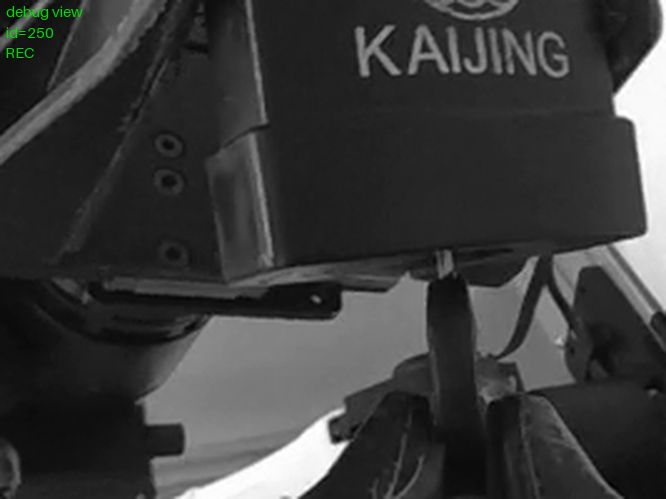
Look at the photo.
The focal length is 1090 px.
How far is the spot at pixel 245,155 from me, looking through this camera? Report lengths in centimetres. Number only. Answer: 12.8
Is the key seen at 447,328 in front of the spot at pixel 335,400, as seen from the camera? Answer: yep
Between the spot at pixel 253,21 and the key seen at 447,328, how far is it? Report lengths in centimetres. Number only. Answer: 4.3
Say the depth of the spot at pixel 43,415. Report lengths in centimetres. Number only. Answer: 31.0
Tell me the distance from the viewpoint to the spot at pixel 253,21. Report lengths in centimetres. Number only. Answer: 12.6
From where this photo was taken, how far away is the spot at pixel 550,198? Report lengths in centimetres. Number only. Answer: 13.4
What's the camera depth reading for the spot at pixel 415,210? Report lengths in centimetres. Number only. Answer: 12.7
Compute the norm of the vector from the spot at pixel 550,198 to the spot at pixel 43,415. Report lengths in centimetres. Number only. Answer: 21.2
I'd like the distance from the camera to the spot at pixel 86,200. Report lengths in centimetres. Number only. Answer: 16.8
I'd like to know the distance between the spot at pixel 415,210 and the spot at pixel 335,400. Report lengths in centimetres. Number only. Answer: 73.9
